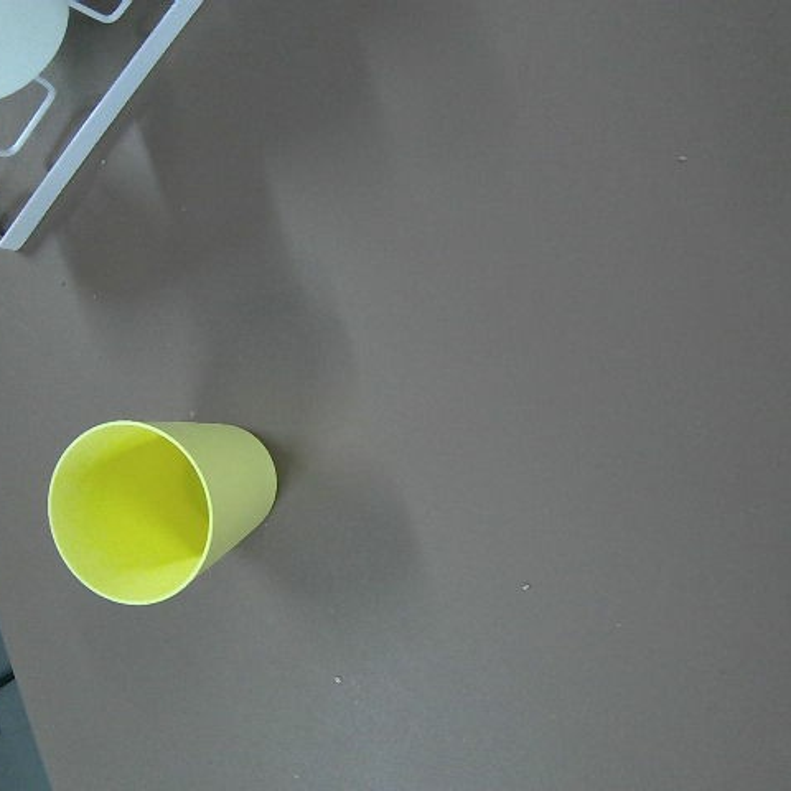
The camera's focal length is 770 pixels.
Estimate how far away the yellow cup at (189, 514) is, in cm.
34.1
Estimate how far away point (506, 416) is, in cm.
36.0
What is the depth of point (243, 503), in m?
0.346
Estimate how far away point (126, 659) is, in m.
0.414
